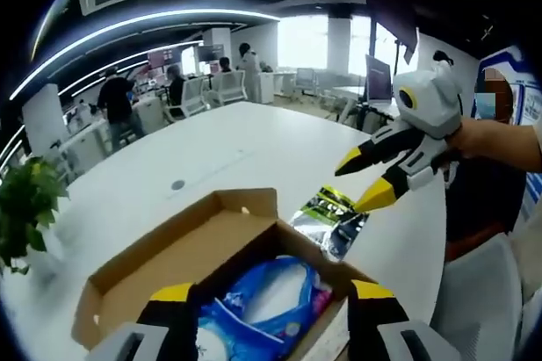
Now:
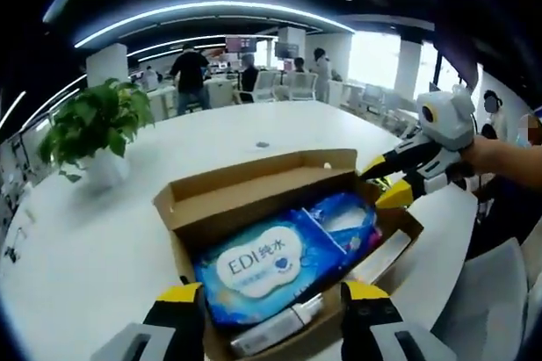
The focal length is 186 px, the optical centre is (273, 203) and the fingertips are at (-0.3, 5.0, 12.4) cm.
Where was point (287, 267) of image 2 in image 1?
out of view
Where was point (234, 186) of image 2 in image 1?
[156, 258]
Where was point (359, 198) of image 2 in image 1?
[292, 255]
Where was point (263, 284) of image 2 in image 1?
out of view
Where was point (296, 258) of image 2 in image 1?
out of view
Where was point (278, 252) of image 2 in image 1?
[202, 358]
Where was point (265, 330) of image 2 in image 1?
out of view
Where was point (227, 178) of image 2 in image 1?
[146, 251]
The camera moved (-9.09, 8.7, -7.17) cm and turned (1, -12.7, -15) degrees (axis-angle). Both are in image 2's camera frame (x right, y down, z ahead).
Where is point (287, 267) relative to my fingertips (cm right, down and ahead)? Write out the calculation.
Same point in image 1: out of view, so can't triangulate
Depth by eye ≈ 21.0 cm
Right of the camera ≈ 1.7 cm
Down from the camera ≈ 7.7 cm
From the fingertips = (right, down, depth) - fingertips = (1.7, 7.7, 21.0) - (-0.3, 5.0, 12.4) = (2.0, 2.7, 8.6) cm
Between the fingers? no
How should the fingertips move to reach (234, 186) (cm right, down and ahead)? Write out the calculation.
Same point in image 1: (156, 258)
Lens distortion: too large to triangulate
Depth by eye ≈ 34.9 cm
Right of the camera ≈ -7.5 cm
Down from the camera ≈ -3.1 cm
From the fingertips = (right, down, depth) - fingertips = (-7.5, -3.1, 34.9) - (-0.3, 5.0, 12.4) = (-7.2, -8.1, 22.5) cm
Between the fingers? no
